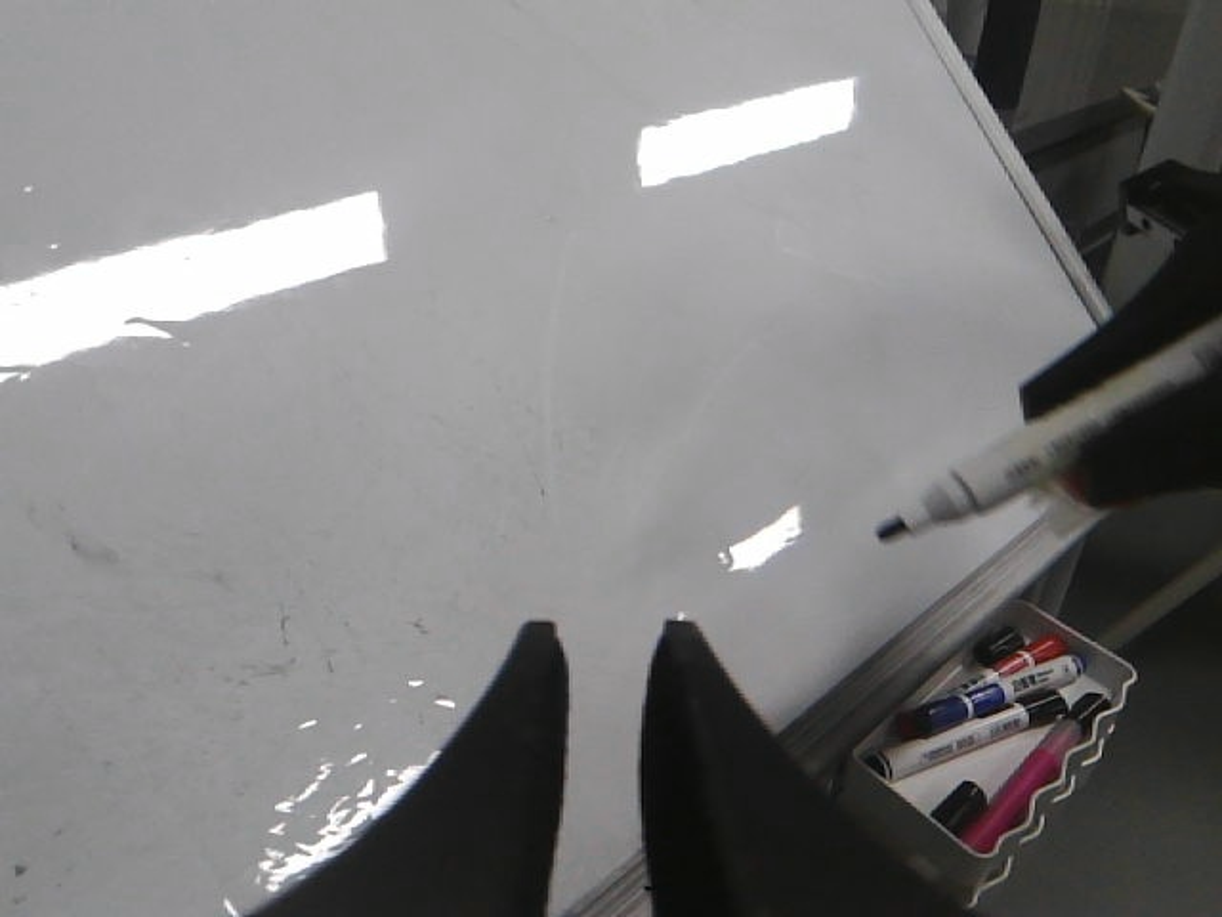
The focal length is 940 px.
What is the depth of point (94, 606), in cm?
22.4
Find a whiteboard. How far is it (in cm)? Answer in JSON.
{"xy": [392, 371], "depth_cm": 28.4}
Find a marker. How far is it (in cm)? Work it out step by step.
Position in the image: (1024, 459)
Opposite edges: (1044, 417), (1070, 463)
Size in the image = √((1070 - 1044)² + (463 - 417)²) = 53 px
True size ≈ 1.3 cm
Depth = focal length · true size / size in the image = 940 · 1.3 / 53 = 23.1 cm
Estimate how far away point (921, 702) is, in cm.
57.4
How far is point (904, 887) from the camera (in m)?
0.065
